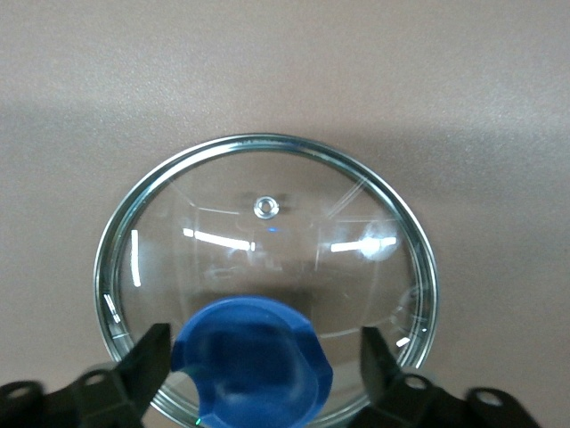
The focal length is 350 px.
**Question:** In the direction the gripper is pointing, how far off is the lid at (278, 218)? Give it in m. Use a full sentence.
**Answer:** The fingertips would come level with the lid at (278, 218) after a forward move of 0.011 m.

